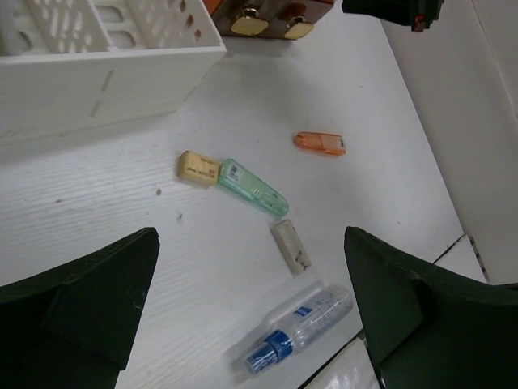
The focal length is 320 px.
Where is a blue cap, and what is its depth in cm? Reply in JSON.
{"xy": [276, 348], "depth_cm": 26.2}
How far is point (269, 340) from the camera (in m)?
0.27
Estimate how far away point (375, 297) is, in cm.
11.1
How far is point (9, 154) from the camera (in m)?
0.20
